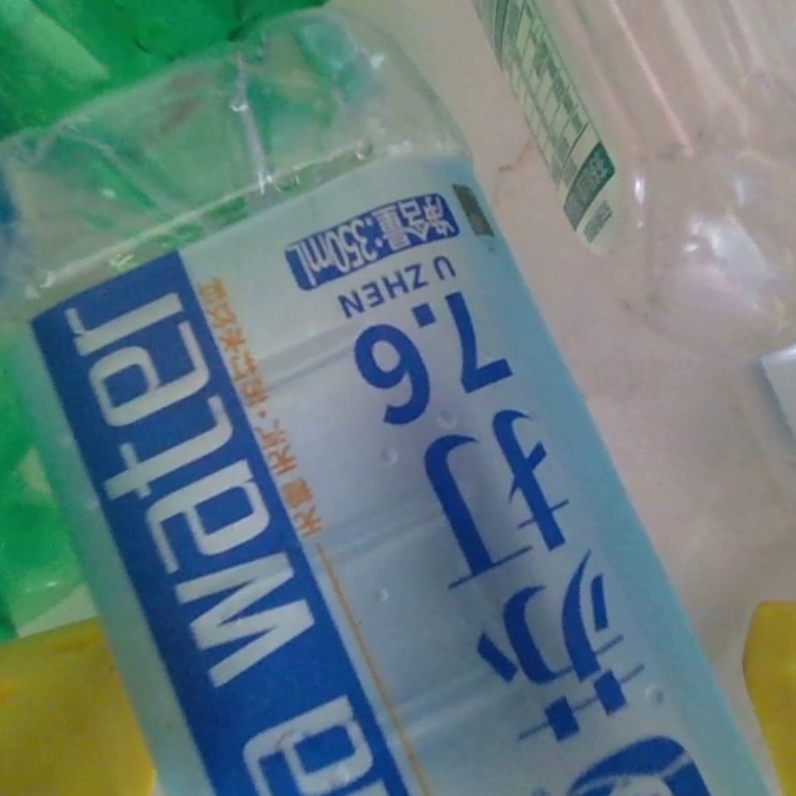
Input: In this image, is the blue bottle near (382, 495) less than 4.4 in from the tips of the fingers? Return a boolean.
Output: True
